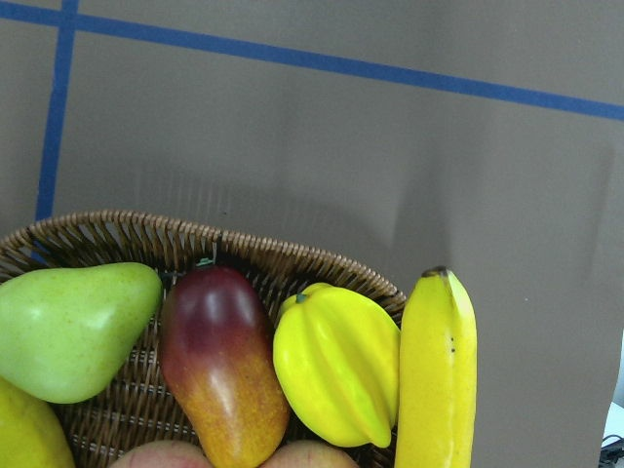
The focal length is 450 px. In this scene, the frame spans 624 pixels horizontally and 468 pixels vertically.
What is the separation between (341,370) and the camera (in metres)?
0.232

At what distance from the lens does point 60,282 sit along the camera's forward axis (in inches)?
9.01

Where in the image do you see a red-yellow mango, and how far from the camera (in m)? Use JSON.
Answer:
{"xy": [218, 367], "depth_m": 0.231}

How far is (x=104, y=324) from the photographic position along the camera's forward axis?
231 millimetres

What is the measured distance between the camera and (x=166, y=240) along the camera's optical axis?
25.8 cm

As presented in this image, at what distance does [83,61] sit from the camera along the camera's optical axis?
282 millimetres

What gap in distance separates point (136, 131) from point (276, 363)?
17.0 centimetres

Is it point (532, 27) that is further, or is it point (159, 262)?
point (532, 27)

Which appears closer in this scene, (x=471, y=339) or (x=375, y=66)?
(x=471, y=339)

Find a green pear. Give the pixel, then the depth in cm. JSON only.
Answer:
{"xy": [68, 327], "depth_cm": 22.1}

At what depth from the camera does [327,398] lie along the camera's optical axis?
0.228 metres

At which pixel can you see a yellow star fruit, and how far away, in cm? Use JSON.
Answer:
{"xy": [335, 367], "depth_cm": 23.1}

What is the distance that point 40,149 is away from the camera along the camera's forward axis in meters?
0.283

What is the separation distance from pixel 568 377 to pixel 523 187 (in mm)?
142

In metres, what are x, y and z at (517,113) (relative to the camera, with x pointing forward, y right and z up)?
(0.307, 0.140, 0.081)

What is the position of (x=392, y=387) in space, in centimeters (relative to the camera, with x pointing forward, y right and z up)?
(24.3, 4.3, -8.4)

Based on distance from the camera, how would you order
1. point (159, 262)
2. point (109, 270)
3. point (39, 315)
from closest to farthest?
point (39, 315)
point (109, 270)
point (159, 262)

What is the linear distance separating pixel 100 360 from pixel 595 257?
1.069ft

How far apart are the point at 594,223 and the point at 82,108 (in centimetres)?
35.4

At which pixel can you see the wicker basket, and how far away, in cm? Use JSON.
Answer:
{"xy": [244, 255], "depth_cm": 26.1}

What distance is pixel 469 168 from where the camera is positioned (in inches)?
12.09
